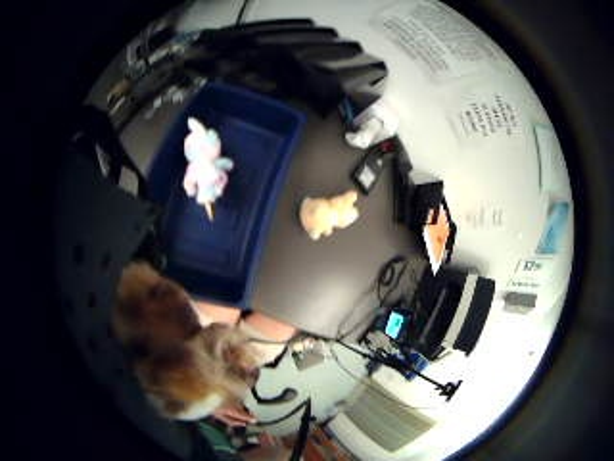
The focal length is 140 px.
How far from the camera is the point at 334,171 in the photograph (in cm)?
39.5

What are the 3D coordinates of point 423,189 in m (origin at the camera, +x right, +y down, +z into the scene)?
(0.496, -0.148, 0.535)

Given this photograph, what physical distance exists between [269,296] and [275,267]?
74mm

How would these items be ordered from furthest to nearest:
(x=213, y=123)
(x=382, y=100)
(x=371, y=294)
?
(x=371, y=294) > (x=382, y=100) > (x=213, y=123)

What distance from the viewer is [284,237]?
33.4cm

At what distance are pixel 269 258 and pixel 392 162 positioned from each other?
569 mm

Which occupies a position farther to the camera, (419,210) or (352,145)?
(419,210)

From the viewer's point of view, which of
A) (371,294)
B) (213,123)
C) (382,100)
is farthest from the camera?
(371,294)

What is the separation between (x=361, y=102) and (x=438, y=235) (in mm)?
634

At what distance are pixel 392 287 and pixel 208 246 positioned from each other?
64.5 cm

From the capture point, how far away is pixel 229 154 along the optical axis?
27.1 centimetres

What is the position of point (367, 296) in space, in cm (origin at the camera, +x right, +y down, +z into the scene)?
(19.5, 26.1, 45.2)

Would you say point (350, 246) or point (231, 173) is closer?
point (231, 173)

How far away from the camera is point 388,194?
49.8 cm

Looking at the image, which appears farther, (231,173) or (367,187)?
(367,187)

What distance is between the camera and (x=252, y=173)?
294 millimetres

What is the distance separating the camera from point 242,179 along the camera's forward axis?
285 millimetres

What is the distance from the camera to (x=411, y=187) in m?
0.572

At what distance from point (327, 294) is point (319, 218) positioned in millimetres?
231

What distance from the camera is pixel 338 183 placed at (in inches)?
15.71

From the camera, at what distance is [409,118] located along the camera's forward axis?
0.371 meters

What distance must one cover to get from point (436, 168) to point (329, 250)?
54.7 cm

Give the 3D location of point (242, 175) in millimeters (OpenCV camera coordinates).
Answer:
(-148, -100, 285)
